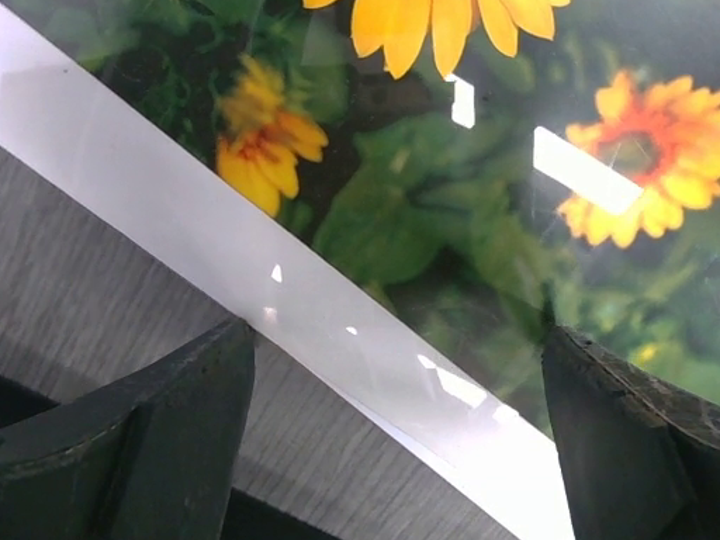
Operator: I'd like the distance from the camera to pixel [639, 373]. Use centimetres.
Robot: 10.1
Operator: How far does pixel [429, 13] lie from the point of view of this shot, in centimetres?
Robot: 11.9
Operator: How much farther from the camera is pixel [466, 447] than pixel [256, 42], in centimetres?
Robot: 4.6
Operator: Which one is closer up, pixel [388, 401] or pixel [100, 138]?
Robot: pixel [100, 138]
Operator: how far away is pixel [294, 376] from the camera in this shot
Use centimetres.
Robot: 15.9
